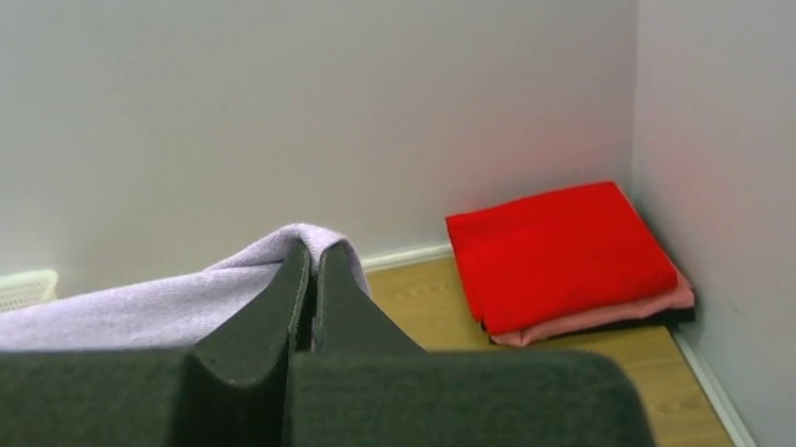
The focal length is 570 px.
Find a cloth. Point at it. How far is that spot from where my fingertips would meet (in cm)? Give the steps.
Where the fingertips would meet: at (317, 250), depth: about 14.9 cm
Cloth: at (552, 255), depth: about 72.5 cm
Forward = object depth - fingertip depth = 72.5 - 14.9 = 57.6 cm
Right of the fingertips: about 28.0 cm
Down from the fingertips: about 8.3 cm
Straight-line distance = sqrt(forward^2 + right^2 + down^2) = sqrt(57.6^2 + 28.0^2 + 8.3^2) = 64.6 cm
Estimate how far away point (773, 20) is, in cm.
43.6
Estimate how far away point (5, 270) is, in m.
0.962
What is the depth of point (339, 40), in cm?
69.8
